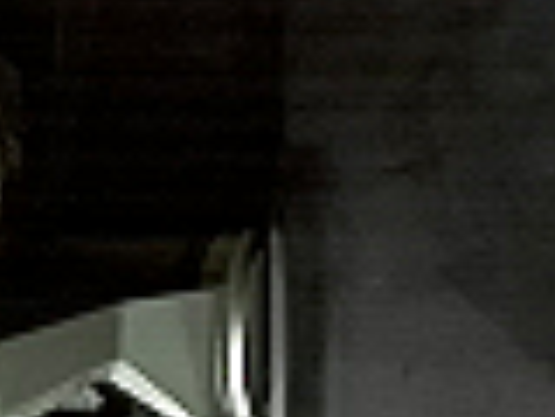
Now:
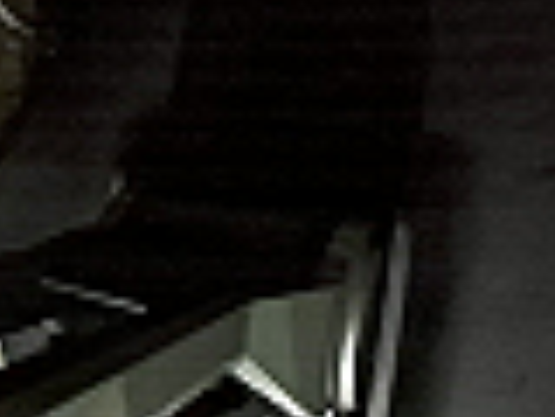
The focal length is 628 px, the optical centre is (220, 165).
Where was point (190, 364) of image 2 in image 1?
[53, 361]
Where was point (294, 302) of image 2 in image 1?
[173, 302]
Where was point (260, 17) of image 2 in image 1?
[127, 59]
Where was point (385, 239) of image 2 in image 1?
[263, 245]
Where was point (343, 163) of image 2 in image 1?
[217, 185]
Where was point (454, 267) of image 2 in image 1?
[330, 269]
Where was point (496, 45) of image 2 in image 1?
[340, 61]
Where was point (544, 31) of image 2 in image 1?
[379, 44]
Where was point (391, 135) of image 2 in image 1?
[258, 153]
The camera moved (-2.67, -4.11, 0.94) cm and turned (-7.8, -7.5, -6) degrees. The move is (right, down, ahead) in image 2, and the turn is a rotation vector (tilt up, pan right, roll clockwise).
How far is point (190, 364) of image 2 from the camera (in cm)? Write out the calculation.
In image 1: (53, 361)
Lens distortion: small
With the camera's turn undone = (53, 361) rotated by (7.8, 7.5, 6) degrees = (128, 254)
Shift in y = 254 - 364 = -110 px
Pixels from centre = 254 - 165 = 89 px
Depth = (focal length × move down - pixels from centre × move ahead) / shift = (628 × (-4.11) - 89 × 0.94) / (-110) = (-2581.08 - 83.66) / (-110) = -2664.74 / (-110) = 24.2 cm
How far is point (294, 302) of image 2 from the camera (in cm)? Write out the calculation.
In image 1: (173, 302)
Lens distortion: small
With the camera's turn undone = (173, 302) rotated by (7.8, 7.5, 6) degrees = (246, 213)
Shift in y = 213 - 302 = -89 px
Pixels from centre = 213 - 165 = 48 px
Depth = (focal length × move down - pixels from centre × move ahead) / shift = (628 × (-4.11) - 48 × 0.94) / (-89) = (-2581.08 - 45.12) / (-89) = -2626.2 / (-89) = 29.5 cm
